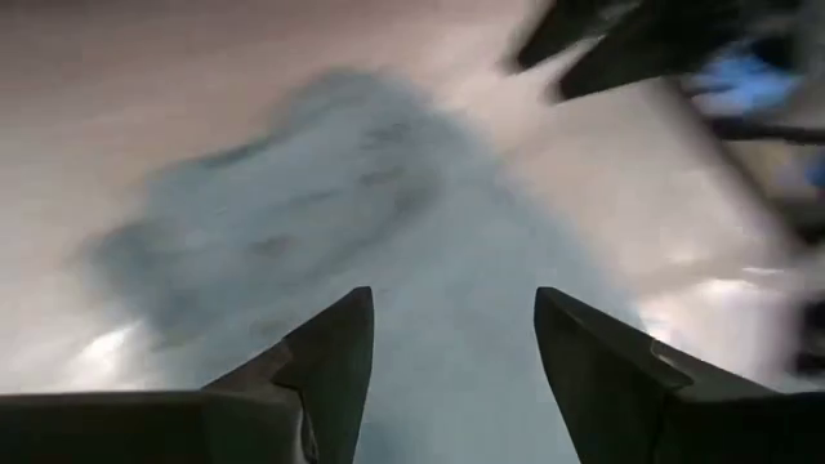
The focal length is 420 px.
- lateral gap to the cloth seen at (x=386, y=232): Left: 33 mm
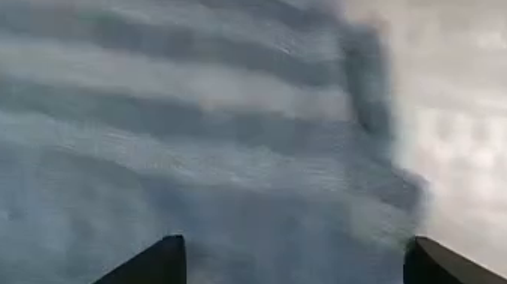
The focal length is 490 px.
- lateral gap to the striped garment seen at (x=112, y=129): Left: 50 mm
